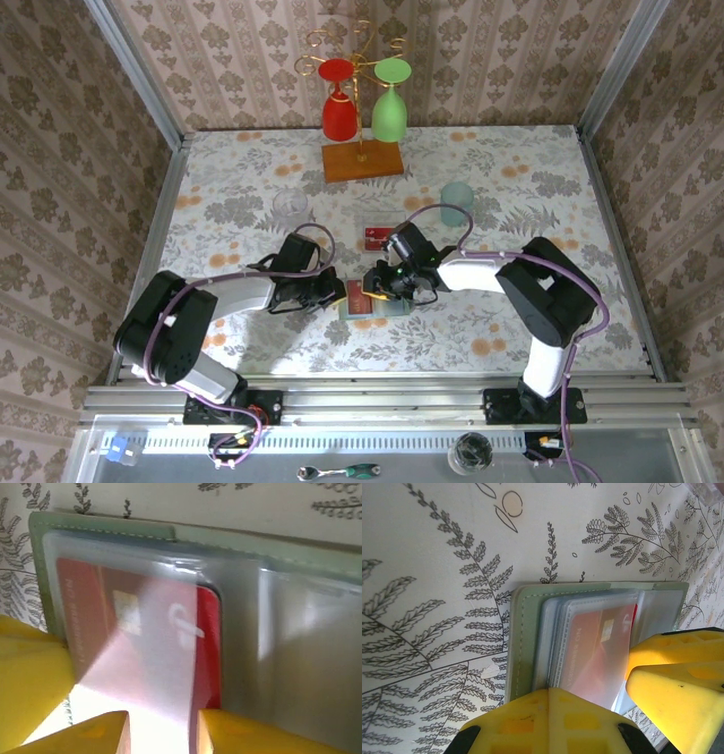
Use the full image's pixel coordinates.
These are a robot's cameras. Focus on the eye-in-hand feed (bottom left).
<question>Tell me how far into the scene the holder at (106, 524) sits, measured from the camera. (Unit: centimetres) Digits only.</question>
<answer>10.8</answer>
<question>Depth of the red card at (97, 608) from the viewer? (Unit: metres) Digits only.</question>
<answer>0.108</answer>
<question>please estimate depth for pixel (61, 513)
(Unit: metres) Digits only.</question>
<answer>0.121</answer>
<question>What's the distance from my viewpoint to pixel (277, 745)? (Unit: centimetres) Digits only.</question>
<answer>7.5</answer>
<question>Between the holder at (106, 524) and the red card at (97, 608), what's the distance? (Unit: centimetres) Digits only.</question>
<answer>2.3</answer>
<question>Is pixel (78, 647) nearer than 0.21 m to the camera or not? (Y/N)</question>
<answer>Y.</answer>
